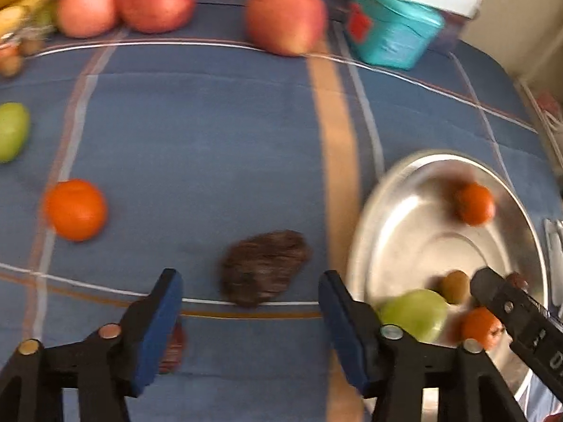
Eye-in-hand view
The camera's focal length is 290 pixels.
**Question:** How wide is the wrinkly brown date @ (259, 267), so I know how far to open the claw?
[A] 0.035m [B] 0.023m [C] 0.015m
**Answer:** A

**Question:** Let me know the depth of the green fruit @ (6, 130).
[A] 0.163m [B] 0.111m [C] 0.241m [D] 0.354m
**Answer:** A

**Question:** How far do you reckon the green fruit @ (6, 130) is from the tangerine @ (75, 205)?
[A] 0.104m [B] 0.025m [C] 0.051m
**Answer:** A

